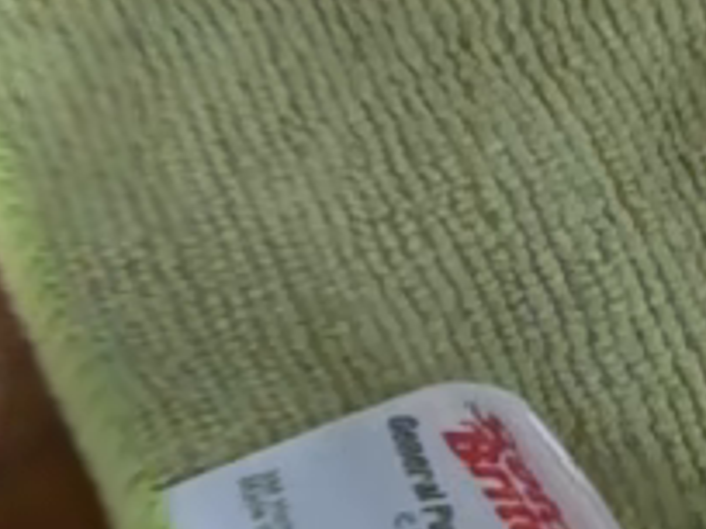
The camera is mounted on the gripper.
Taking depth into account, what's the distance between the spot at pixel (25, 264) and the cloth at (704, 25)? No need to be exact.
Answer:
That's roughly 7 cm.
From the spot at pixel (112, 108), how far is the spot at pixel (541, 375)? No need to be exact.
Answer:
Roughly 5 cm in a straight line.
Need depth of the cloth at (704, 25) from the camera. No need to be exact.
Answer:
10 cm.
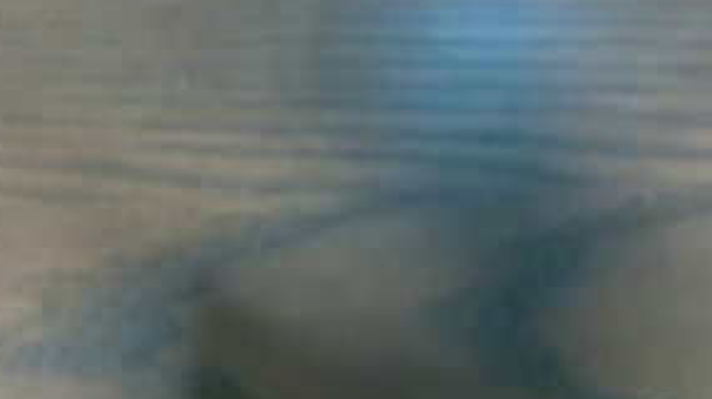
Taking depth into account, what's the distance between the spot at pixel (561, 192) and the spot at pixel (281, 87)? No need to be exact.
Answer:
That's roughly 8 cm.
From the soft bluish-white glare at (502, 21), how far is the spot at pixel (680, 8)? No need to be exact.
Answer:
Roughly 5 cm in a straight line.
Need depth of the spot at pixel (561, 192) from the camera. No need to be exact.
Answer:
21 cm.
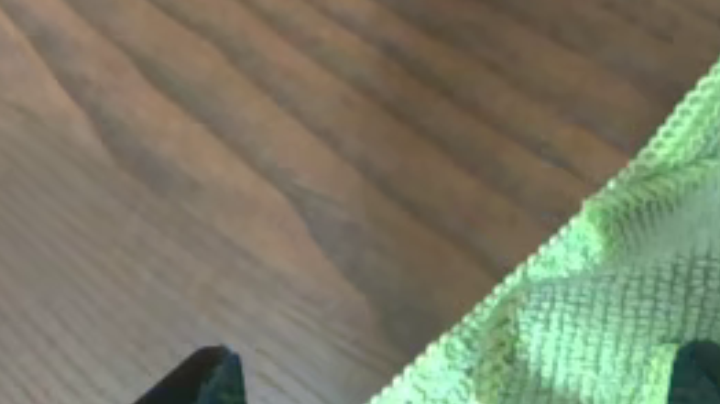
Taking depth into account, what's the distance between the spot at pixel (394, 81) and the spot at pixel (180, 97)? No need to be exact.
Answer:
That's roughly 6 cm.
From the spot at pixel (97, 377), how far is the spot at pixel (210, 144)? No need to be exact.
Answer:
Roughly 6 cm in a straight line.
Need depth of the spot at pixel (180, 97) from the camera. No need to be exact.
Answer:
22 cm.
